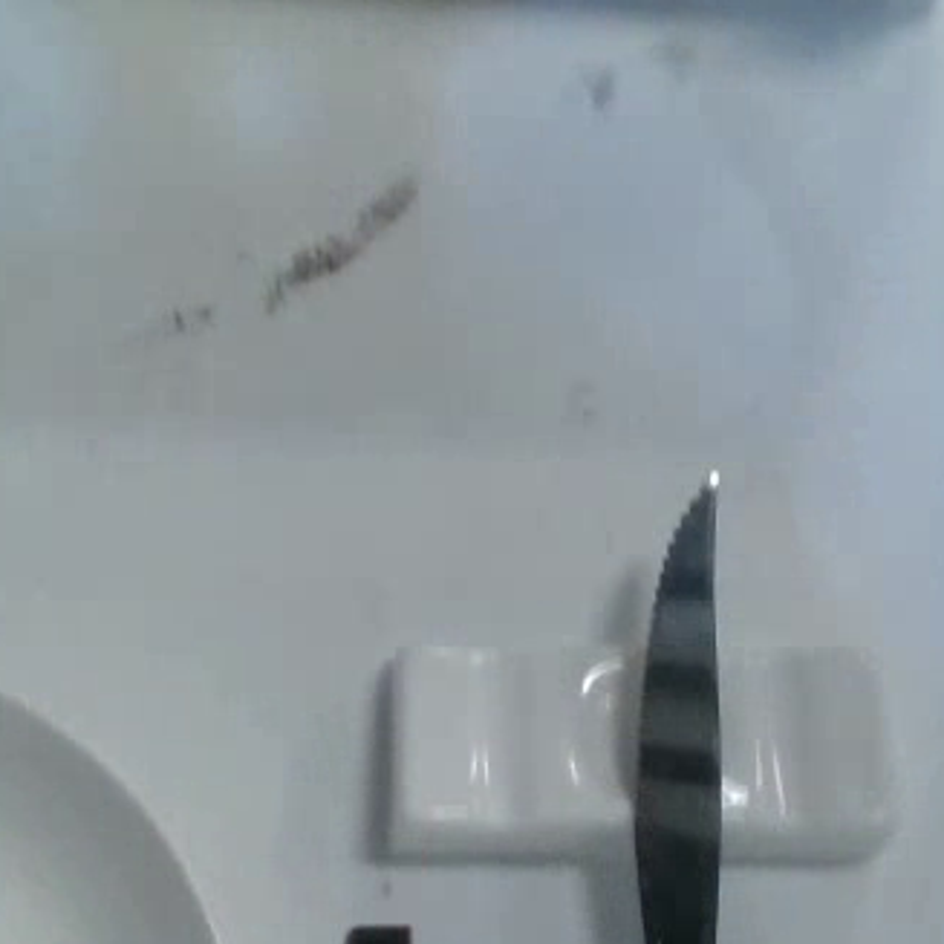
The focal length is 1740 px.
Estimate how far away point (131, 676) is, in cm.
37.0
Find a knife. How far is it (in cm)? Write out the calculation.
Position in the image: (676, 749)
Opposite edges: (636, 867), (717, 867)
Span in the image = 717 - 636 = 81 px
Actual span ≈ 1.6 cm
Distance = focal length · actual span / span in the image = 1740 · 1.6 / 81 = 34.4 cm
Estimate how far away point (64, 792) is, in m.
0.340
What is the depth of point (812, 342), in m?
0.403
